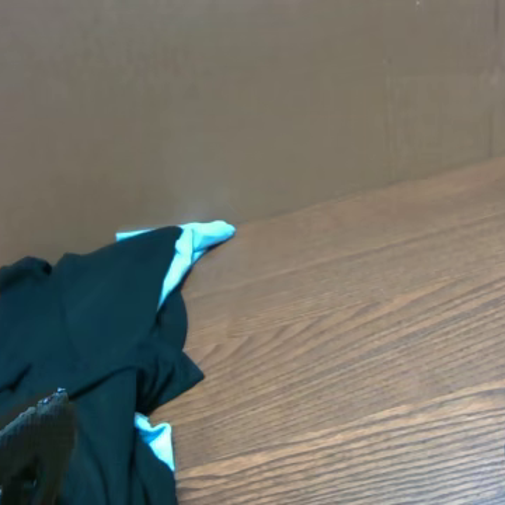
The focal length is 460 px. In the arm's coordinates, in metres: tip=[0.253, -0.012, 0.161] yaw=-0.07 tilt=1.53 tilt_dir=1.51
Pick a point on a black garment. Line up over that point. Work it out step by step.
Black garment: at (79, 337)
Going straight down, the gripper lands: below the picture
Gap right in the picture ≈ -0.232 m
Gap up in the picture ≈ 0.257 m
Picture right, in the arm's axes = (cos(yaw), sin(yaw)) = (cos(-0.07), sin(-0.07)) = (0.998, -0.070)
Picture up, in the arm's axes = (-sin(yaw), cos(yaw)) = (0.070, 0.998)
Move = gap right × picture right + gap up × picture up = -0.232 × (0.998, -0.070) + 0.257 × (0.070, 0.998) = (-0.214, 0.273) m
Goal = tip + move = (0.253, -0.012) + (-0.214, 0.273) = (0.039, 0.261) m
Distance to move = √((-0.214)² + 0.273²) = 0.347 m
Lined up already (within 0.02 m)? 0.347 ≥ 0.02, so no
